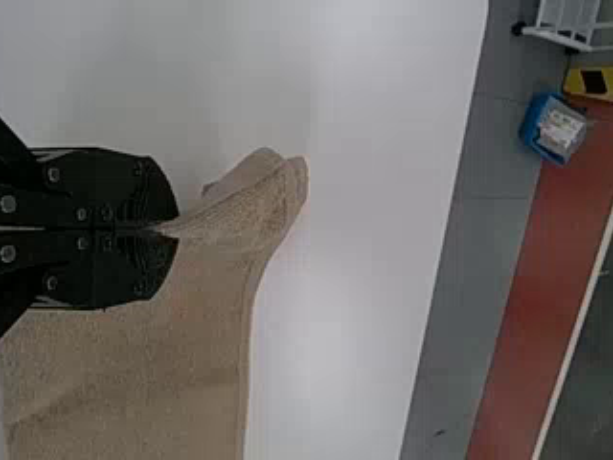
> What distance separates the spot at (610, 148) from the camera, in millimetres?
about 2162 mm
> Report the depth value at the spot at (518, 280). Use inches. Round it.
about 81 in
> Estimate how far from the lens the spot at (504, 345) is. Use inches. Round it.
about 86 in
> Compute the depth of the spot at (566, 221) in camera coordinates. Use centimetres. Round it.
about 214 cm
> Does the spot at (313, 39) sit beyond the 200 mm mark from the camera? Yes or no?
yes
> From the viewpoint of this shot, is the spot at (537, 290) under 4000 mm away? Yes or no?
yes
